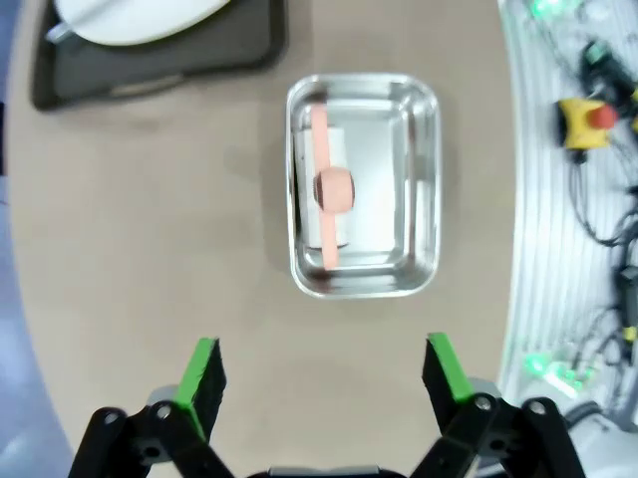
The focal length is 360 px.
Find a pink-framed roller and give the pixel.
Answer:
(334,188)

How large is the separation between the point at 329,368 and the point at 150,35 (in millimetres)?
392

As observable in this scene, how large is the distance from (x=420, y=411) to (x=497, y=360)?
0.373 feet

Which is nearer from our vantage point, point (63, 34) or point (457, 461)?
point (457, 461)

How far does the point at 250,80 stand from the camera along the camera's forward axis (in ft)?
1.059

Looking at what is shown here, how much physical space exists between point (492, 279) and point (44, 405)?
6.346 feet

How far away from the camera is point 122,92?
316 millimetres

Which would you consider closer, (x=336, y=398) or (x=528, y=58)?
(x=336, y=398)

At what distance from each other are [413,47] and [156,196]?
0.302 meters

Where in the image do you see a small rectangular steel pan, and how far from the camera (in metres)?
(364, 289), 0.311 metres

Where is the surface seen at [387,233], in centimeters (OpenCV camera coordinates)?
(6.9, -1.1, 35.4)

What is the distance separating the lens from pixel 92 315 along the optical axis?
0.351 metres

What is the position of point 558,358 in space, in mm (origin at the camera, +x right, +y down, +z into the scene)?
(453, 213, 552)

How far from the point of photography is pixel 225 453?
0.392m

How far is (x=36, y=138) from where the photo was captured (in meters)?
0.314

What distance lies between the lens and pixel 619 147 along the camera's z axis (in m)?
0.504

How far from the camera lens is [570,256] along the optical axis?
21.03 inches

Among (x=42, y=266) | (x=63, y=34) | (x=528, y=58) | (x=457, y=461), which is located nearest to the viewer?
(x=457, y=461)

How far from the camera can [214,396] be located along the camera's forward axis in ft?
0.397
